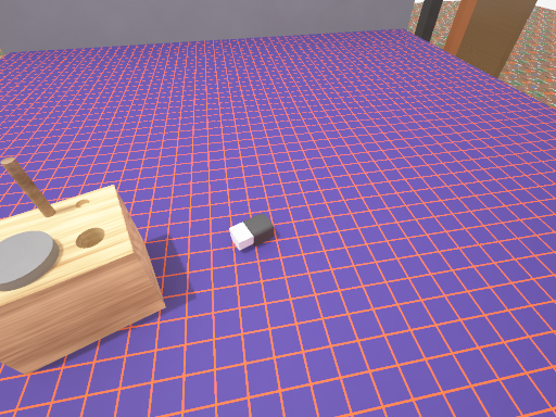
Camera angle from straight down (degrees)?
45
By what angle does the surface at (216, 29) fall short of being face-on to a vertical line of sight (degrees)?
90
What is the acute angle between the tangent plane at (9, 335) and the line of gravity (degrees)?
0
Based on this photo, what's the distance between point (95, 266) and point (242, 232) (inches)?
4
